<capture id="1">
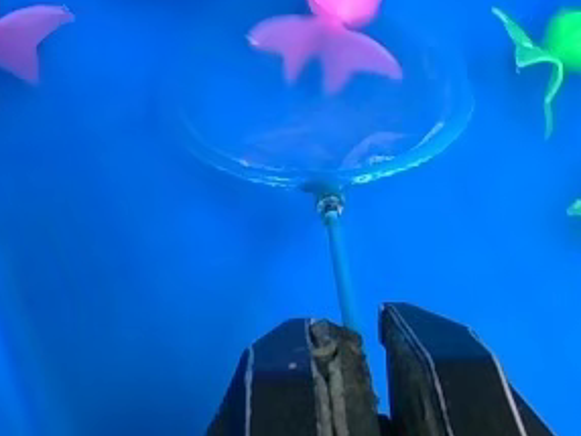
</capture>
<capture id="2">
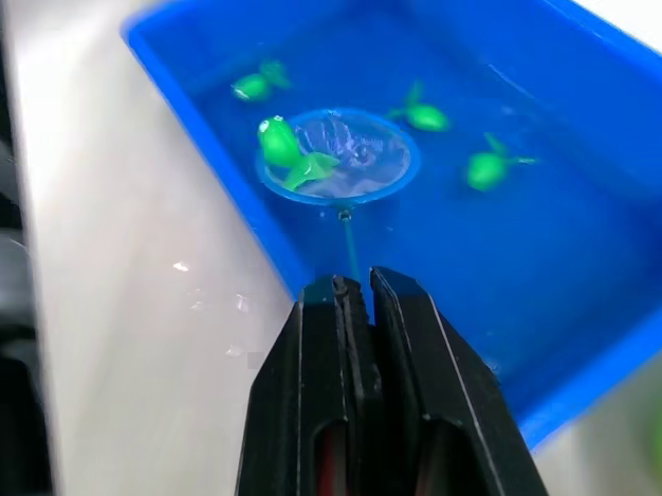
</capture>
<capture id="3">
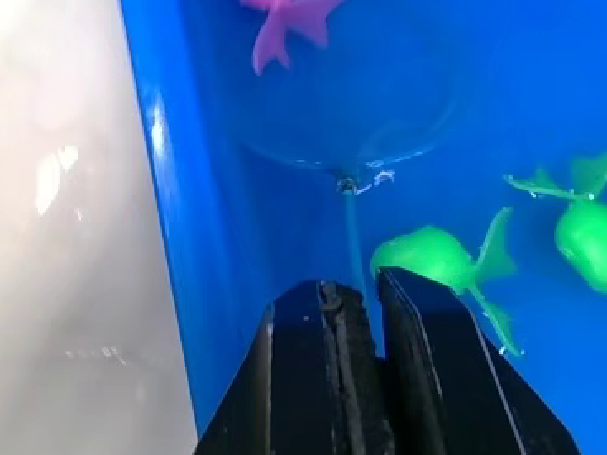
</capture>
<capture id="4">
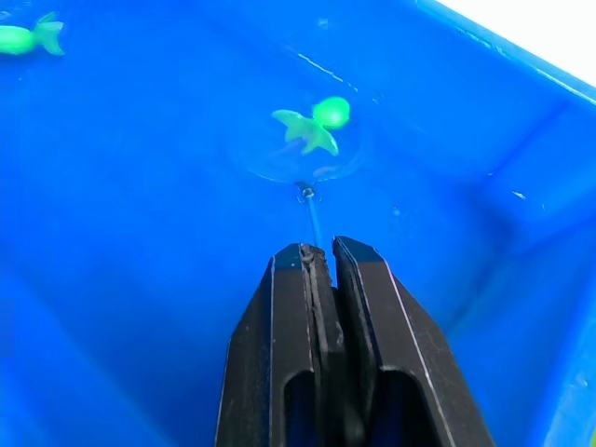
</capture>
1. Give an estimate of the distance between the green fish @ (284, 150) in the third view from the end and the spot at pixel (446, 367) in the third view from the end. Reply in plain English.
Somewhere around 6.2 inches.
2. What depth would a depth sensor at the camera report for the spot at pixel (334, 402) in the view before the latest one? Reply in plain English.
Maybe 2.5 inches.
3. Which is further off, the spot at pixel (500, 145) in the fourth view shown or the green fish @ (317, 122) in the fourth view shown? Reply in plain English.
It would be the green fish @ (317, 122) in the fourth view shown.
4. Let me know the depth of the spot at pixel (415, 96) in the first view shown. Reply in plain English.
Roughly 7.5 inches from the viewpoint.
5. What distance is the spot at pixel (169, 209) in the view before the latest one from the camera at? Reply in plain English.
It's 4.4 inches away.
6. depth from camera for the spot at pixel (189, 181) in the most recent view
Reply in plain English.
Approximately 6.3 inches.
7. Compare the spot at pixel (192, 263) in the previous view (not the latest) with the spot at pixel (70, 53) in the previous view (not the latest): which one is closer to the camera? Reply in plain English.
The nearer one is the spot at pixel (192, 263) in the previous view (not the latest).
